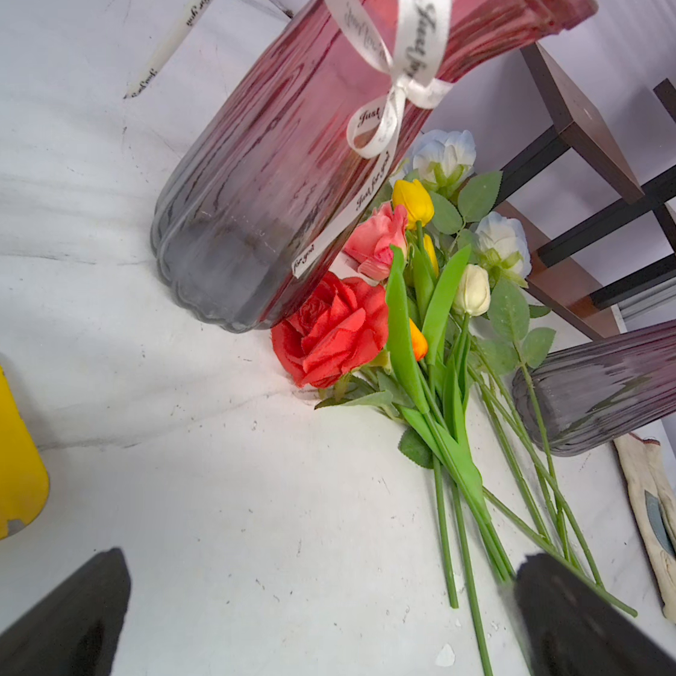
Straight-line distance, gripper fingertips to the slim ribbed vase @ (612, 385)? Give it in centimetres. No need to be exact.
Around 38cm, I'd say.

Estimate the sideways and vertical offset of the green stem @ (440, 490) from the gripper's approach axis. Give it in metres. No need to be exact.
Move the gripper 0.08m right and 0.14m down.

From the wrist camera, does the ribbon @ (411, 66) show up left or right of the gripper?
Confirmed: right.

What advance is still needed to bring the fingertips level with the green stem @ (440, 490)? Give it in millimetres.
The green stem @ (440, 490) is 163mm ahead.

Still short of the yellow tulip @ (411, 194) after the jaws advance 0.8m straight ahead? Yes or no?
no

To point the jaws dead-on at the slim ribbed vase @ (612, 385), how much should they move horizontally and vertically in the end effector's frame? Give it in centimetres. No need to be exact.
Move the gripper 26cm right and 11cm down.

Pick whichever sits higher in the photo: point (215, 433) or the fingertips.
In the photo, point (215, 433) appears higher than the fingertips.

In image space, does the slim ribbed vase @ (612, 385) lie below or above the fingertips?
The slim ribbed vase @ (612, 385) appears above the fingertips in the photo.

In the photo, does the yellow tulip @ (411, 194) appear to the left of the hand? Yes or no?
no

